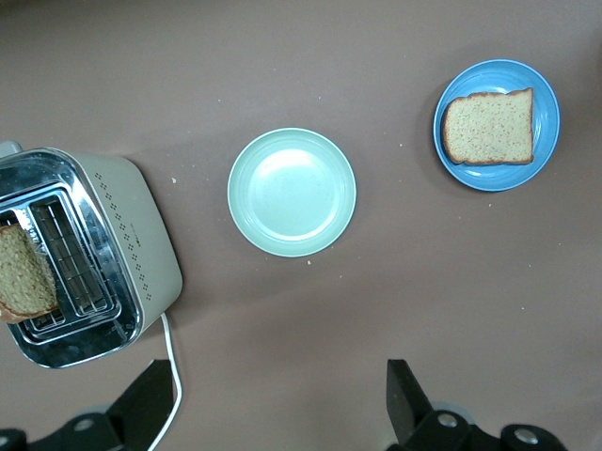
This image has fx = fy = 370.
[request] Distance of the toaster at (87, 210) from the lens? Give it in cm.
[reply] 40.3
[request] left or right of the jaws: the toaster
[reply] left
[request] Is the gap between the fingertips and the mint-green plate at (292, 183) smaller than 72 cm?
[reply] Yes.
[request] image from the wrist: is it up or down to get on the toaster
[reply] up
